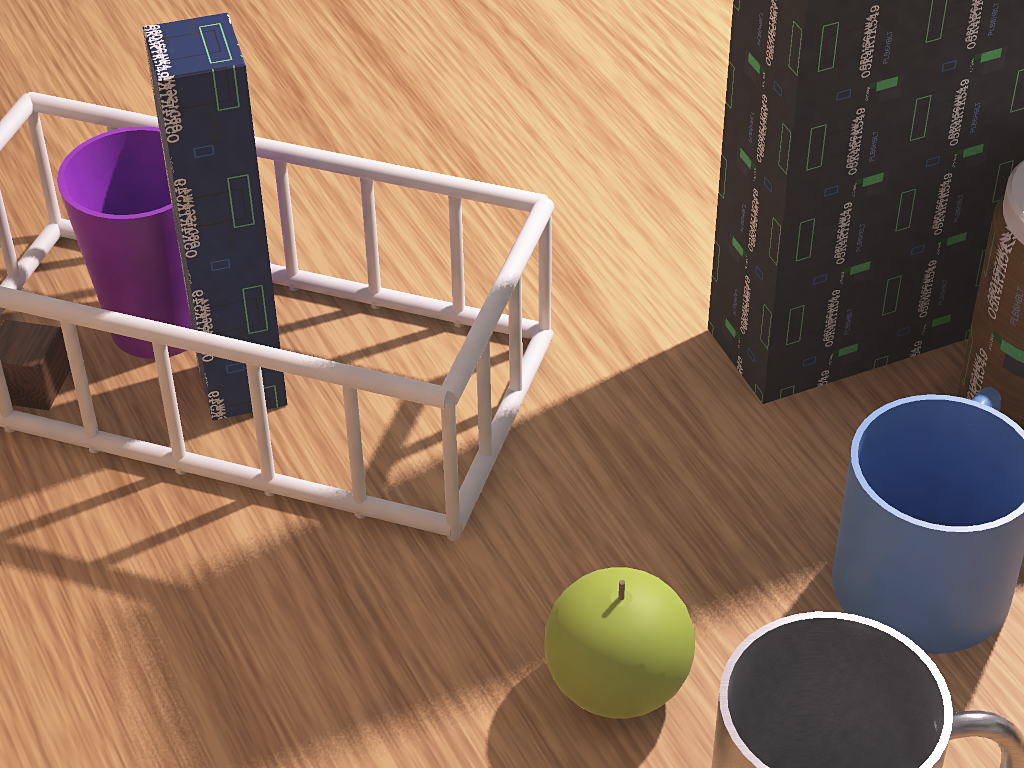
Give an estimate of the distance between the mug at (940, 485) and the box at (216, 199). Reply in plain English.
About 14.1 inches, straight-line.
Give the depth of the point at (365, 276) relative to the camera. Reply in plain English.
Somewhere near 42.7 inches.
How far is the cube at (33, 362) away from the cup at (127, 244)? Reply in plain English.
About 3.1 inches apart.
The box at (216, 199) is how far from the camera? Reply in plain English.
About 36.0 inches.
